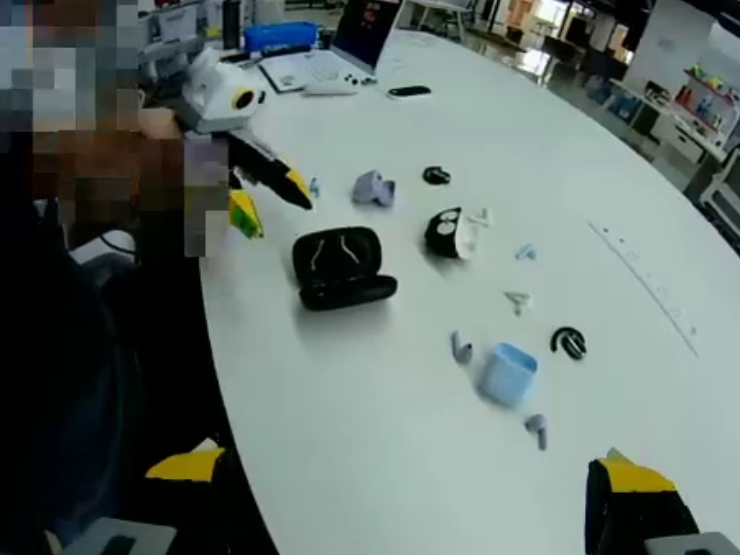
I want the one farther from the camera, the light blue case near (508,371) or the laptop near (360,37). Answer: I think the laptop.
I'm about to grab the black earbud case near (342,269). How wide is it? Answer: About 8.7cm across.
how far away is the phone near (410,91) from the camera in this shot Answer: I'd say 71.4cm.
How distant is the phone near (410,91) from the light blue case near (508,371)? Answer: Roughly 69.7cm.
